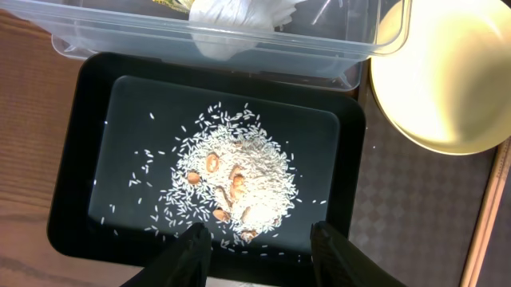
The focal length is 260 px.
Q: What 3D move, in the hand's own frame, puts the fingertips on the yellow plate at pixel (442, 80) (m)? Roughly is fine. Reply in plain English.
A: About 0.21 meters to the right, 0.01 meters up and 0.22 meters forward.
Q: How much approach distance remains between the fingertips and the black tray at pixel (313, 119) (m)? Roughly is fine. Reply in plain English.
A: About 0.19 meters, forward only.
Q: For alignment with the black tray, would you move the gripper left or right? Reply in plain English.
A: I'd say right.
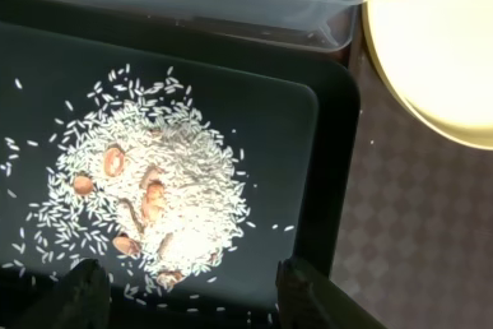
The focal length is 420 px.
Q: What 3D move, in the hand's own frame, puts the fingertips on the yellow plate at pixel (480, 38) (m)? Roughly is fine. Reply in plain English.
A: About 0.21 meters to the right, 0.00 meters up and 0.22 meters forward.
